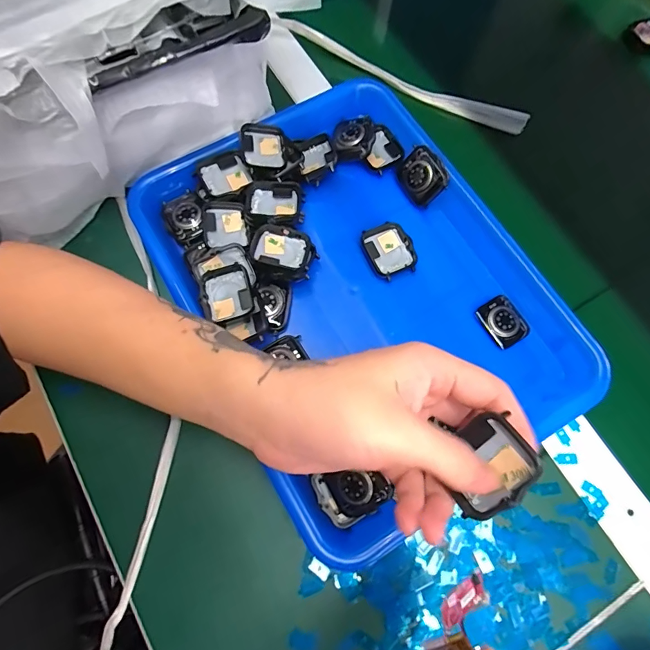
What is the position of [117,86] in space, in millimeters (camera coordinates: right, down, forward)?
(-134, -154, 261)

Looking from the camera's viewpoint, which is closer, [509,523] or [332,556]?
[332,556]

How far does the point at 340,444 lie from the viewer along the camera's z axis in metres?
0.174

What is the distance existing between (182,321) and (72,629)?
0.828ft

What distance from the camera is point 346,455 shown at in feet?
0.574

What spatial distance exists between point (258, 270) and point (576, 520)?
0.294 m

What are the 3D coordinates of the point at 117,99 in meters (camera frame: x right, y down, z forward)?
(-0.135, -0.147, 0.263)

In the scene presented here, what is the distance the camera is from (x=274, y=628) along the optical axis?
268 mm

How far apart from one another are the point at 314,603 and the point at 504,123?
434 millimetres

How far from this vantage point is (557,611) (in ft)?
0.897

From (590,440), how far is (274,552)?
248mm

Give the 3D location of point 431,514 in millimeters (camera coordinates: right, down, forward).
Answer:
(51, 90, 193)

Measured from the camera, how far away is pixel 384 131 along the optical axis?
367 mm

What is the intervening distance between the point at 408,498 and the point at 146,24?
1.015ft

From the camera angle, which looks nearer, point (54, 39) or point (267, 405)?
point (267, 405)

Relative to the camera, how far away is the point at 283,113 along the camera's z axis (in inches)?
13.86

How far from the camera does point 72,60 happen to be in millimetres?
241

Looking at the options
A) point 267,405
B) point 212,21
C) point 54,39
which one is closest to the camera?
point 267,405

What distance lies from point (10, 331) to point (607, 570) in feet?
1.384

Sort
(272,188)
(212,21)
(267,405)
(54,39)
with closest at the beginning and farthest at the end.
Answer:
(267,405), (54,39), (212,21), (272,188)

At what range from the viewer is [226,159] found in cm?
33.7

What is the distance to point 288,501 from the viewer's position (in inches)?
10.62

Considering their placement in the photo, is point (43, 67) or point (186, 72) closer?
point (43, 67)
